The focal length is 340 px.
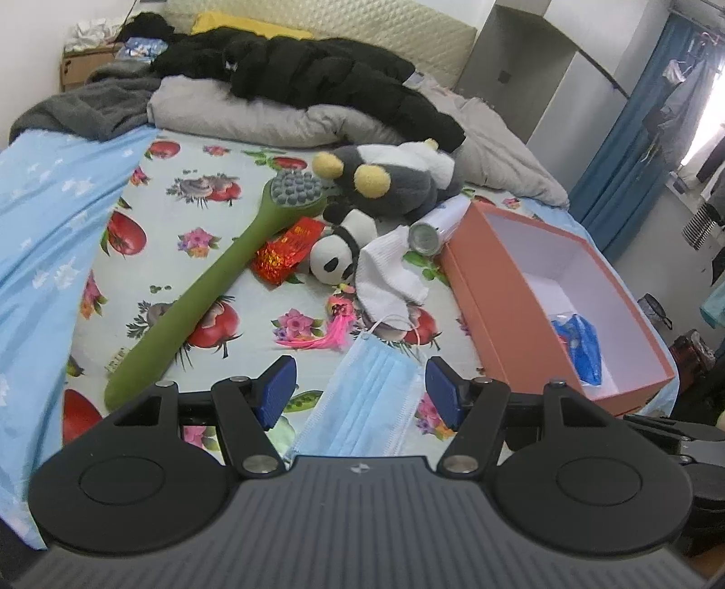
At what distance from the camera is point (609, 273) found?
0.52 metres

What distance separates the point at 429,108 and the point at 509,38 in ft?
5.95

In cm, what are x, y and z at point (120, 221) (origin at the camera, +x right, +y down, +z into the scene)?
(-31.2, -8.1, 35.2)

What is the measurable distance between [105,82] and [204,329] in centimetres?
85.2

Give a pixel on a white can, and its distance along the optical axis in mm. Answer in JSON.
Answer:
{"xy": [435, 227], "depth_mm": 525}

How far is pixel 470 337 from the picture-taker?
45.4cm

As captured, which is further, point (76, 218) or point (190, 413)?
point (76, 218)

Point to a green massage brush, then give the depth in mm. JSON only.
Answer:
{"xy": [213, 281], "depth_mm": 351}

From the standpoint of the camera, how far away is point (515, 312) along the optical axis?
380 millimetres

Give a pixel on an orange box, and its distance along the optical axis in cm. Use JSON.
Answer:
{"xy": [494, 290], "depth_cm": 42.1}

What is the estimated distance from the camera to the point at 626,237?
6.365 ft

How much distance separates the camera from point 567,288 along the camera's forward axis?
0.62m

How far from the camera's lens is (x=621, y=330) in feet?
1.57

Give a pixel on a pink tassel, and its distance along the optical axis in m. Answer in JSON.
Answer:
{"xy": [340, 328], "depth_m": 0.375}

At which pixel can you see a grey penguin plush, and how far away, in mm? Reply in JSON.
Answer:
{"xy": [394, 179], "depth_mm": 498}

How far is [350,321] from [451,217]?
29.3cm

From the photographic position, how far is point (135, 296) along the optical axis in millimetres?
318

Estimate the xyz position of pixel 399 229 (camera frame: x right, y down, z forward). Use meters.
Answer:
(0.058, -0.083, 0.515)

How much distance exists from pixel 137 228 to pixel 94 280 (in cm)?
13.0

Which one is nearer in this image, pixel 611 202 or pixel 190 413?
pixel 190 413

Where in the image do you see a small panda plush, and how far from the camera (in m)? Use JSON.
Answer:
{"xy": [338, 254], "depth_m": 0.403}

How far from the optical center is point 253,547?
0.124 ft
